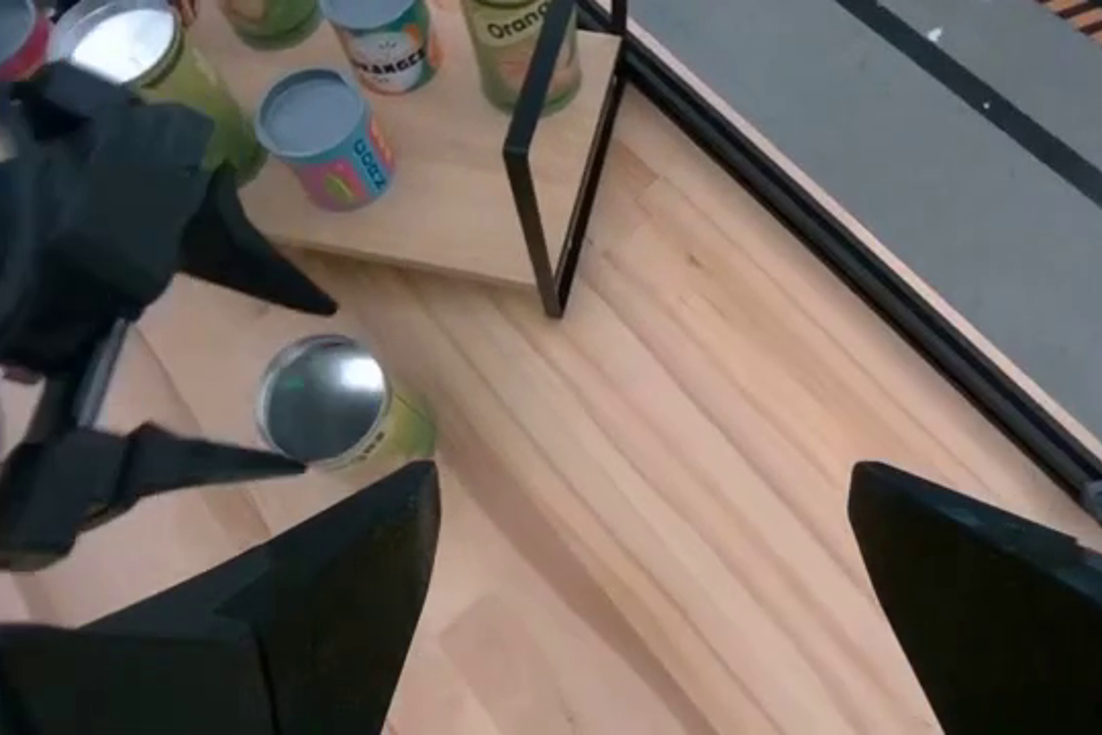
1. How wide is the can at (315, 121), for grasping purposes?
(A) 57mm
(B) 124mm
(A) 57mm
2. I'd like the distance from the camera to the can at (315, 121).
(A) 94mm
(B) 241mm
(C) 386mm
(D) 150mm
(C) 386mm
